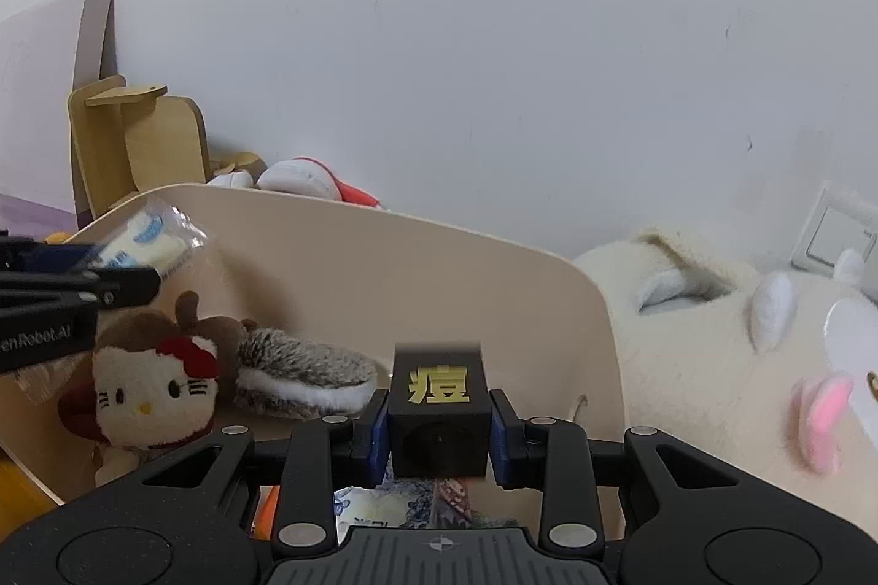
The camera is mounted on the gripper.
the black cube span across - 0.028 meters.
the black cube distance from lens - 0.122 meters.
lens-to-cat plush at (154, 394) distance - 0.182 meters.
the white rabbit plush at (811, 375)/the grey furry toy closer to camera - The white rabbit plush.
